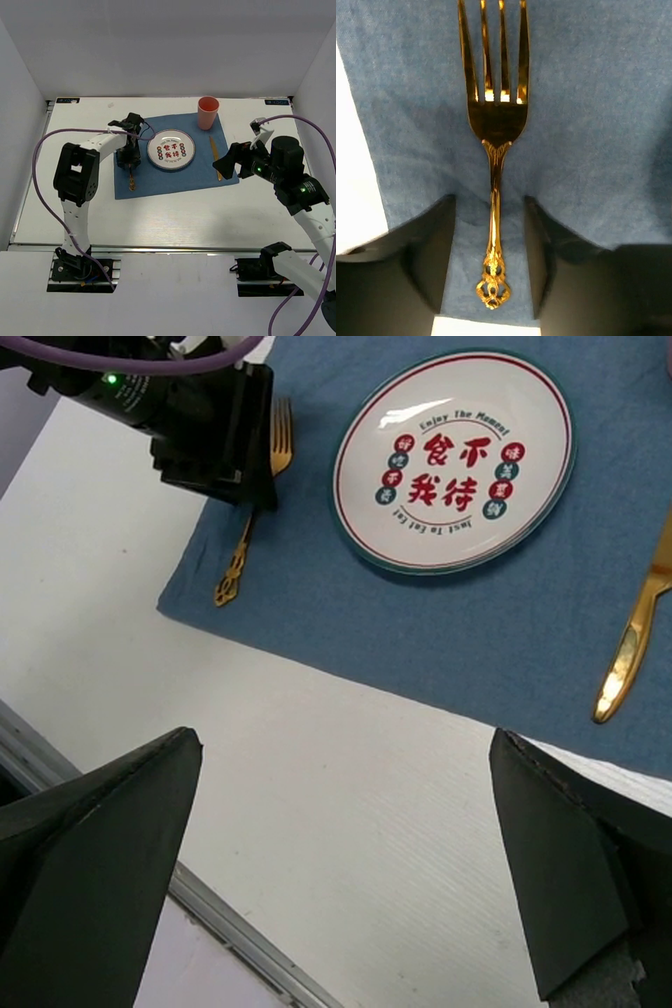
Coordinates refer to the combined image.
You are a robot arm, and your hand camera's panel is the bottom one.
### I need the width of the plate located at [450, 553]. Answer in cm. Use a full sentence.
The span of the plate located at [450, 553] from edge to edge is 19.6 cm.

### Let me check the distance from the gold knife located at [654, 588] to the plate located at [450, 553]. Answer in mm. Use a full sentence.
A straight line from the gold knife located at [654, 588] to the plate located at [450, 553] would be 147 mm long.

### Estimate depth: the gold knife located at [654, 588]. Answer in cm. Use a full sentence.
From where the picture was taken, the gold knife located at [654, 588] is about 36.7 cm away.

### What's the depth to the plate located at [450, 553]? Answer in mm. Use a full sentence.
The plate located at [450, 553] has a depth from the camera of 426 mm.

